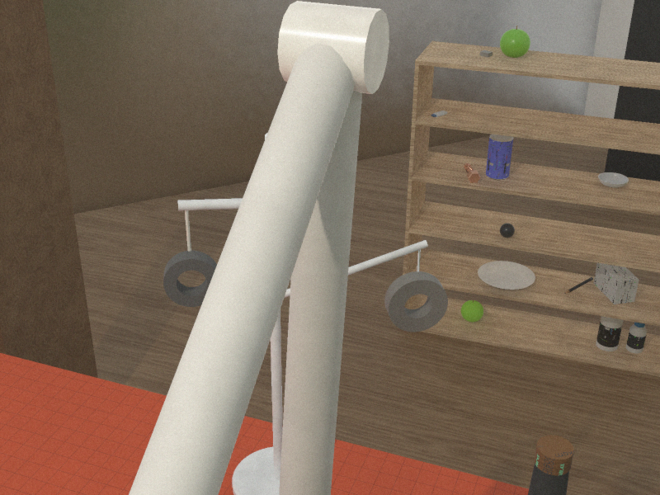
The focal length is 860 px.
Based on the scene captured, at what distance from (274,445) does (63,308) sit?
1.15 metres

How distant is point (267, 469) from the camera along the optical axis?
3.582 feet

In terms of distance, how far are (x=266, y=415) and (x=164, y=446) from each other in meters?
1.91

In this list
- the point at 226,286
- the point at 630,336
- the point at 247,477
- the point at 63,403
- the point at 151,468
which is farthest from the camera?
the point at 630,336

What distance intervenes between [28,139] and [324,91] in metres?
1.42

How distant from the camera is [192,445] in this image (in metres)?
0.44

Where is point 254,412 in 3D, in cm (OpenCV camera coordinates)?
(-20.4, 44.7, 232.8)

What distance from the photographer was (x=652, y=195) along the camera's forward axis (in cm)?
235.5

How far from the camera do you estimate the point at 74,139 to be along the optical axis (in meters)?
3.25

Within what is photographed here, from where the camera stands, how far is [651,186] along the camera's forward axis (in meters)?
2.41

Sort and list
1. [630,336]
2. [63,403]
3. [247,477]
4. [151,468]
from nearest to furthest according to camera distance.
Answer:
[151,468] < [247,477] < [63,403] < [630,336]

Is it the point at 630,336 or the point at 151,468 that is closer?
the point at 151,468

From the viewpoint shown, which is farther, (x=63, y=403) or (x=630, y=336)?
(x=630, y=336)

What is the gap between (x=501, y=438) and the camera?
224.7cm

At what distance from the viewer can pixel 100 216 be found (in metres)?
3.36

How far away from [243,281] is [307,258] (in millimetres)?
150

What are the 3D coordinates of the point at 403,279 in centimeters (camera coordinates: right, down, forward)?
(8.2, 3.5, 95.8)

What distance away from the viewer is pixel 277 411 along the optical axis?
1.02 m

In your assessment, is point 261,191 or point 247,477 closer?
point 261,191

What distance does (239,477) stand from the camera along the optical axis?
3.542ft

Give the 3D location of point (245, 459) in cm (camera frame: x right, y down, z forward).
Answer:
(-10.9, 27.3, 110.7)

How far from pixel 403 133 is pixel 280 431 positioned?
3.01 m
